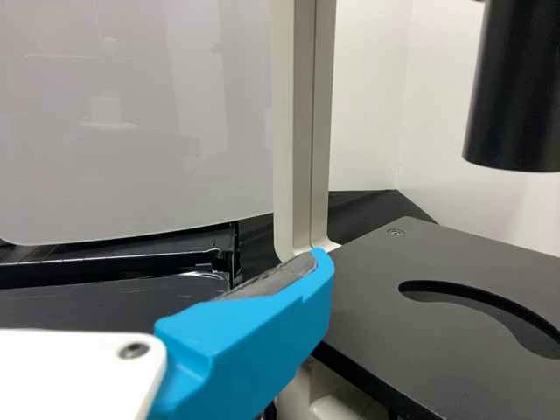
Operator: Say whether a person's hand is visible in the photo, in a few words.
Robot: No, no hand is visible.
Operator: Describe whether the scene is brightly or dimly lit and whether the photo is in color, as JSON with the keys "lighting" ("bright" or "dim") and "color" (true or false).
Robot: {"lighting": "bright", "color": true}
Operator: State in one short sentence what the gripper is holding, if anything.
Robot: The gripper doesn't appear to be holding anything.
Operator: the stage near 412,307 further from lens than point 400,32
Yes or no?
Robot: no
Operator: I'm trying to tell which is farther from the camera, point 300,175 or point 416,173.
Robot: point 416,173
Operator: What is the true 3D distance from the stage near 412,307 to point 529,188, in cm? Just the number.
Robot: 41.6
